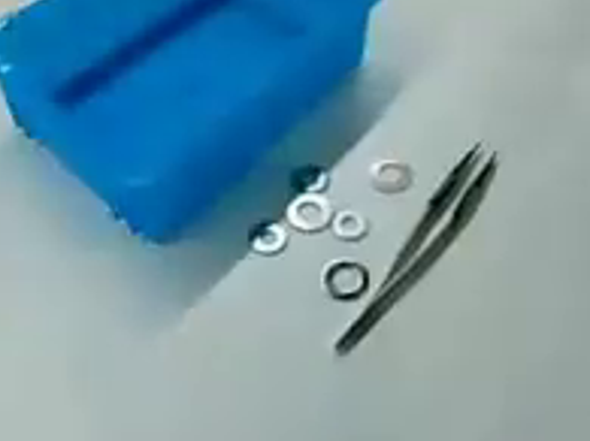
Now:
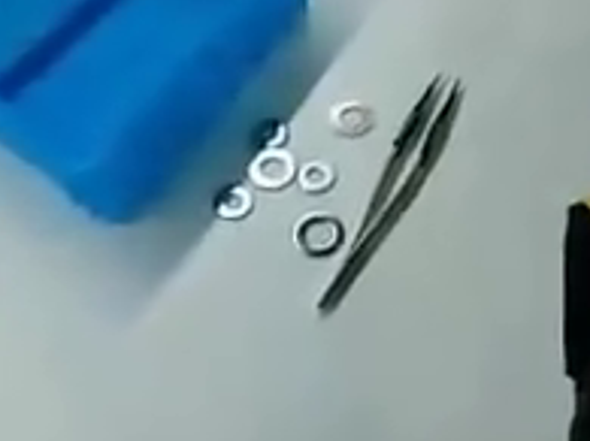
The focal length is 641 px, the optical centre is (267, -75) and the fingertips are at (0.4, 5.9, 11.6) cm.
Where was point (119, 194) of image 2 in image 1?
[161, 216]
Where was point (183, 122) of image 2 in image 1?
[231, 156]
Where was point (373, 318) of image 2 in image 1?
[393, 360]
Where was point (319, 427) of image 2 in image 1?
out of view
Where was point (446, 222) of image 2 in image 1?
[470, 280]
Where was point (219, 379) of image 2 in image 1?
[234, 402]
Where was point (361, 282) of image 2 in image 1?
[380, 328]
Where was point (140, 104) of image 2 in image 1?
[196, 133]
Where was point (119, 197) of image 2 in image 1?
[161, 219]
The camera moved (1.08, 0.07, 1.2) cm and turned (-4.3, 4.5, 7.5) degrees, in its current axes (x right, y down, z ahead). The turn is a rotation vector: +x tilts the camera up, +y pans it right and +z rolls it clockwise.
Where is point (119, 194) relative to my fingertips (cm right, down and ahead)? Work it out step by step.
In image 1: (161, 216)
Lens distortion: too large to triangulate
Depth by eye ≈ 22.0 cm
Right of the camera ≈ -5.5 cm
Down from the camera ≈ 10.1 cm
Offset = (right, down, depth) - fingertips = (-5.5, 10.1, 22.0) - (0.4, 5.9, 11.6) = (-5.9, 4.2, 10.4) cm
Between the fingers? no
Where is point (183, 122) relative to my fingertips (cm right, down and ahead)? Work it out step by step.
In image 1: (231, 156)
Lens distortion: too large to triangulate
Depth by eye ≈ 24.5 cm
Right of the camera ≈ -3.3 cm
Down from the camera ≈ 7.9 cm
Offset = (right, down, depth) - fingertips = (-3.3, 7.9, 24.5) - (0.4, 5.9, 11.6) = (-3.7, 2.0, 12.9) cm
Between the fingers? no
